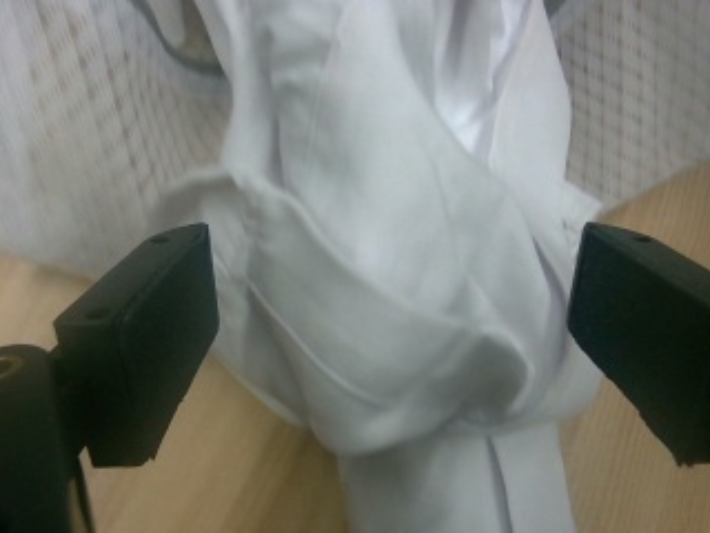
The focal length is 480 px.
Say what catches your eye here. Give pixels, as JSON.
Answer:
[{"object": "white garment", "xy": [391, 276]}]

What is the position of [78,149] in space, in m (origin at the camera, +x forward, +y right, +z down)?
(0.149, -0.085, -0.036)

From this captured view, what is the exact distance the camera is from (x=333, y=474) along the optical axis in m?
0.14

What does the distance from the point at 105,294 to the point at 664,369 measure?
85mm

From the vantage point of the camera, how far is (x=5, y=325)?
14.2 centimetres

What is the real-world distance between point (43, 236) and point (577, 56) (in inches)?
7.24

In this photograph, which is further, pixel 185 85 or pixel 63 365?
pixel 185 85

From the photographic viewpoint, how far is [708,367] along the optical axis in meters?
0.06

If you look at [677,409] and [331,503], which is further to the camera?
[331,503]

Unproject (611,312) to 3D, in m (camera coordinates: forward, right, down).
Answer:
(0.081, 0.044, 0.008)

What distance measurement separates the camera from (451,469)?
0.11 meters

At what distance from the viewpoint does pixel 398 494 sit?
116mm

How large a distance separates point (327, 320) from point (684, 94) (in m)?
0.14

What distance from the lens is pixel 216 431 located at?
143mm

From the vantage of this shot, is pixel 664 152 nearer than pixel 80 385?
No

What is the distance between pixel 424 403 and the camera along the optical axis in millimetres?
101

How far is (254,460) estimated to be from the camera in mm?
142

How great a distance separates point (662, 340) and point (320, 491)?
0.11m
